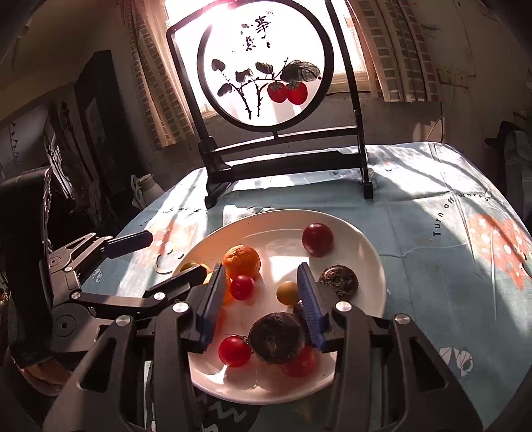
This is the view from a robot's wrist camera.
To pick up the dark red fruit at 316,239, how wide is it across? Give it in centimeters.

3.9 cm

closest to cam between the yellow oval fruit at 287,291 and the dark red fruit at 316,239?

The yellow oval fruit

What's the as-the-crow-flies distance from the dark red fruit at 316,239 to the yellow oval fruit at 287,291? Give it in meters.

0.079 m

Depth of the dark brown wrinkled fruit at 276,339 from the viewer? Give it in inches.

5.0 in

